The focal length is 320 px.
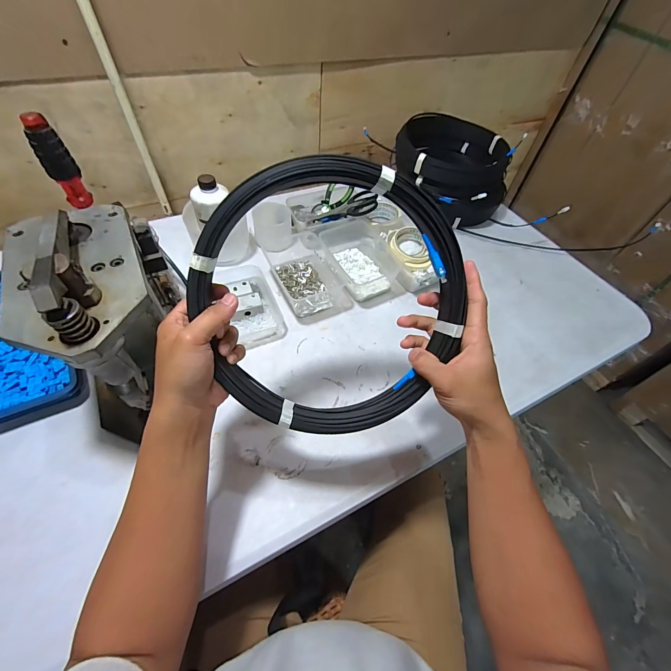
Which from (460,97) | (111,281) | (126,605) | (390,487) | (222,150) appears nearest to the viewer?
(126,605)

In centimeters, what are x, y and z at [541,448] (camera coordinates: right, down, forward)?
(79.7, 43.9, 123.0)

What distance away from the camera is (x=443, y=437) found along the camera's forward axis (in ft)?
1.595

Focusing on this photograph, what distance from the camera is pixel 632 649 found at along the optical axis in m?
0.894

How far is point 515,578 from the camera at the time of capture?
30.1 centimetres

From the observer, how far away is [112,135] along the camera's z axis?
0.693m

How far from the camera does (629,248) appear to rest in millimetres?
1134

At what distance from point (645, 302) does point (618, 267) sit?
0.150m

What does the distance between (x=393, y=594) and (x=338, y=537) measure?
50.6 centimetres

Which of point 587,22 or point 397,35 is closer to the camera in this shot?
point 397,35

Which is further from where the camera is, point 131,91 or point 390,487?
point 131,91

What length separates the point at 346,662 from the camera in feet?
0.930

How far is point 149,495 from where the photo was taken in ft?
0.963

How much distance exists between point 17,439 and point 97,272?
0.297 m

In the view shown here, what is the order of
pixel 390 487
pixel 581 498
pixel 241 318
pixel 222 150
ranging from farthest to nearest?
pixel 581 498 → pixel 222 150 → pixel 241 318 → pixel 390 487

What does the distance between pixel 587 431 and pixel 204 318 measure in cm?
153.0

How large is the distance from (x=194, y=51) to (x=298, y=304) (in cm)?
58.0

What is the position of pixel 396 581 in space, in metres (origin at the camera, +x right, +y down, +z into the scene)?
(0.098, 0.392, 0.507)

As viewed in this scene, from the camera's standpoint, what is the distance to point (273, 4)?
663 millimetres

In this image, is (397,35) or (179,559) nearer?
(179,559)

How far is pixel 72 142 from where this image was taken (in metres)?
0.667

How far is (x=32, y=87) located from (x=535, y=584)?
1.080 metres

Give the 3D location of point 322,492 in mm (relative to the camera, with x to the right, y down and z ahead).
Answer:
(-18, 217, 442)
